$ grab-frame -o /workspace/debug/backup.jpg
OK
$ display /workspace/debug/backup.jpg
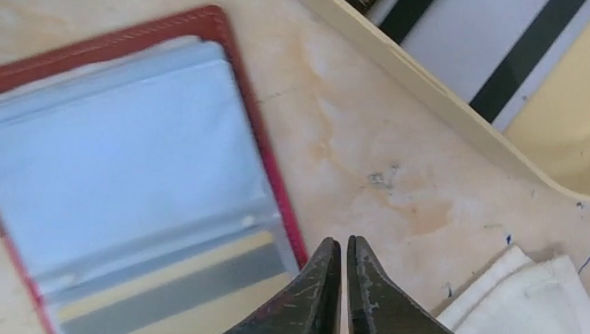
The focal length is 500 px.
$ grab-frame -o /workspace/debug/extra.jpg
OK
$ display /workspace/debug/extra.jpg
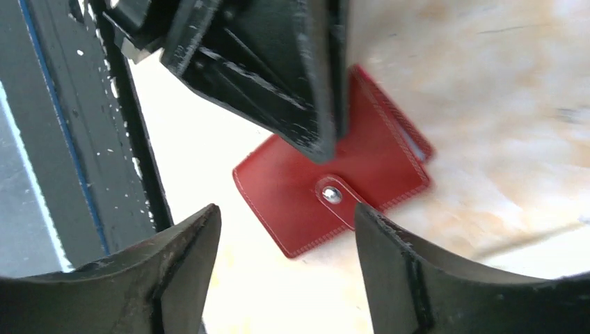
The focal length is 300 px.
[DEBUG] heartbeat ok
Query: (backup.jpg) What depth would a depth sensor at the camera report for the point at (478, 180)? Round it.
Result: 8 in or so.
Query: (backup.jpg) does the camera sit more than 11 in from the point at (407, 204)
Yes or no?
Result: no
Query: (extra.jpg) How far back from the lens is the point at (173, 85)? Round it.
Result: I'd say 9 in.
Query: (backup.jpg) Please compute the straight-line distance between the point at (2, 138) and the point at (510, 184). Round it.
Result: roughly 8 in
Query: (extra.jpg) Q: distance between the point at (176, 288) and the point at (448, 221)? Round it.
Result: Around 6 in, point to point.
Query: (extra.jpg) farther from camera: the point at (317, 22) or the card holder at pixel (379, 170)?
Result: The card holder at pixel (379, 170) is deeper.
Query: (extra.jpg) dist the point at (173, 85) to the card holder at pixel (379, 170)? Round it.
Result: I'd say 6 in.
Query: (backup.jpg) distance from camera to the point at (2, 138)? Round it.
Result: Maybe 7 in.
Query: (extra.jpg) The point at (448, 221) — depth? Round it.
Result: Depth: 7 in.
